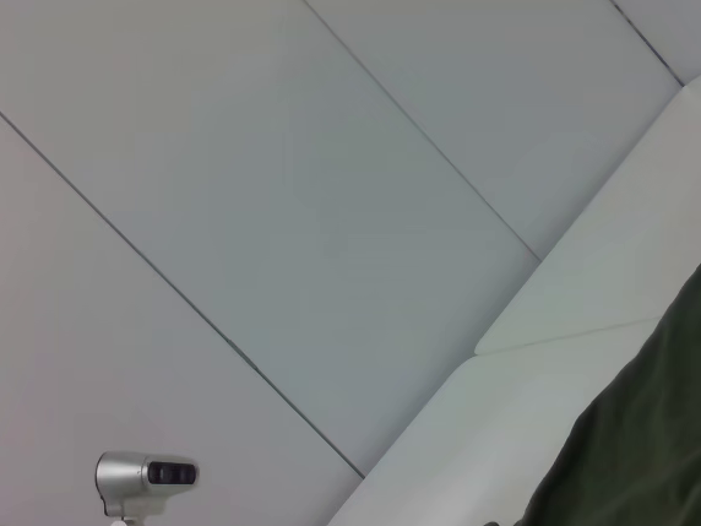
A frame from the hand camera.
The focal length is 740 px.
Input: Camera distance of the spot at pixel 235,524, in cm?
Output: 84.5 cm.
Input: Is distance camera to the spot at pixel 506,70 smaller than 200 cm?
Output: Yes.
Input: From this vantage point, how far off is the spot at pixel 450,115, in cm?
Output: 104.7 cm.
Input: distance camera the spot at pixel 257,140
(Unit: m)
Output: 0.944 m.
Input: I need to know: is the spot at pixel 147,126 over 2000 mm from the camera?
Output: No.
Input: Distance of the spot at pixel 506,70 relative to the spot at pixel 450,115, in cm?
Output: 12.0 cm.
